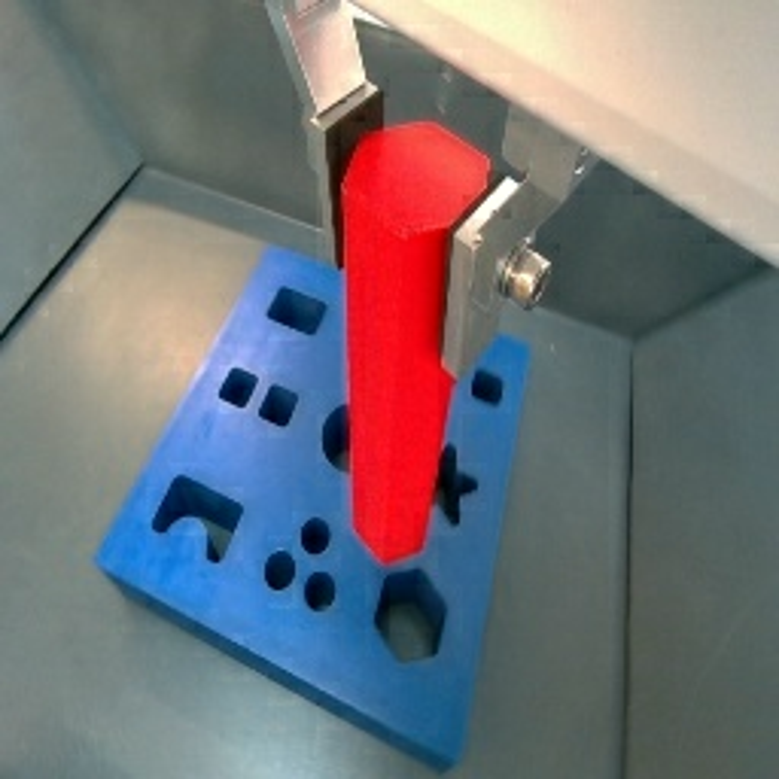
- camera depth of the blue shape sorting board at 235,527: 331 mm
